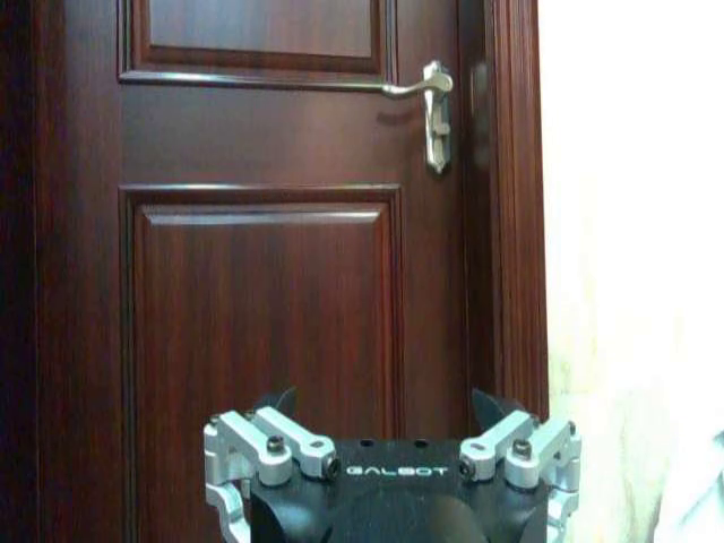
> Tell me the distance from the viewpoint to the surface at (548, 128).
Estimated at 56.9 cm.
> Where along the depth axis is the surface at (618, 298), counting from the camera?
57.9 cm, roughly.
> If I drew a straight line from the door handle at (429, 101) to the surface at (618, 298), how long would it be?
It comes to 38.4 cm.
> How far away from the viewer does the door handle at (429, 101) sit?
That's 63.2 cm.
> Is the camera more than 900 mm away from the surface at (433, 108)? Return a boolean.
false
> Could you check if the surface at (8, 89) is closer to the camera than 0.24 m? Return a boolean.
false
